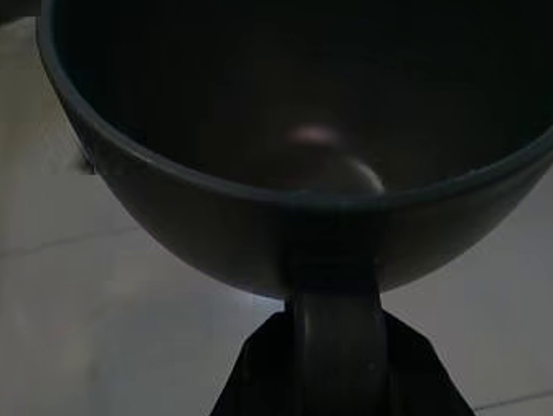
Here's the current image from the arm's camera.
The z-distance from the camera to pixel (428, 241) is 0.093 m.
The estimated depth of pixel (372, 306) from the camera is 0.087 m.
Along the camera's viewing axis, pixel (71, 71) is 0.109 m out.
